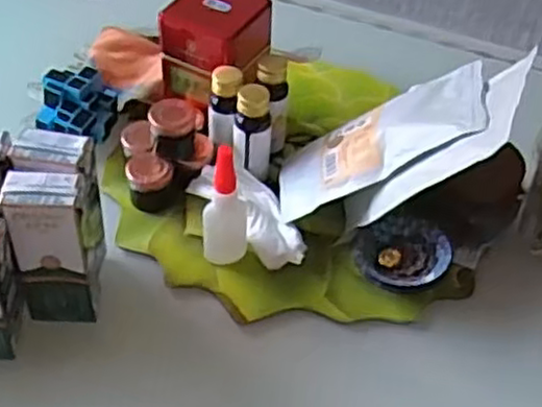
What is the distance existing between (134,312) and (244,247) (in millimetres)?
108

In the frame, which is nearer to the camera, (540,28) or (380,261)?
(380,261)

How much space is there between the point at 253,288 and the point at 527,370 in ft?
0.783

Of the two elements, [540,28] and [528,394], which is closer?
[528,394]

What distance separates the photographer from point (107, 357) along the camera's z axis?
2.038ft

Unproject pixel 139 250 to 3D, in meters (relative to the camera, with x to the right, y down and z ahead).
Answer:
(-0.118, 0.042, 0.661)

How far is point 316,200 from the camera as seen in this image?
65.3 centimetres

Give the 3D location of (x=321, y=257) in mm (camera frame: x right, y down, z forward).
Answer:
(45, 48, 670)

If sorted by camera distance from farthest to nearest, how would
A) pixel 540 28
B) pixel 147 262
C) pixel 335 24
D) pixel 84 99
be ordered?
pixel 540 28 → pixel 335 24 → pixel 84 99 → pixel 147 262

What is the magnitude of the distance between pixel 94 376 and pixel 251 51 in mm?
332

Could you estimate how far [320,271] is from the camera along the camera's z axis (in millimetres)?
658

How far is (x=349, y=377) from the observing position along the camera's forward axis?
2.037ft

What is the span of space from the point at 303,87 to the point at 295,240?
25.6 centimetres

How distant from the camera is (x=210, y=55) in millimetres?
693

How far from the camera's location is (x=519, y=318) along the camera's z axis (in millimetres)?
644

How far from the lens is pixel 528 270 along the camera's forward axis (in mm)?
683

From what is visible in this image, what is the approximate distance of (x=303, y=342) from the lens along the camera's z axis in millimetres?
626

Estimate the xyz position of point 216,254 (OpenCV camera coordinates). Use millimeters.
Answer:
(-47, 44, 639)

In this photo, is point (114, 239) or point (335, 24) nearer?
point (114, 239)

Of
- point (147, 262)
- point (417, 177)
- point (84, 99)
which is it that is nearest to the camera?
point (417, 177)

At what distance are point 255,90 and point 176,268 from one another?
0.173 meters

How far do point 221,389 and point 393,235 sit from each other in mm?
198

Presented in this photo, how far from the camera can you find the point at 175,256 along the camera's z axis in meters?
0.657
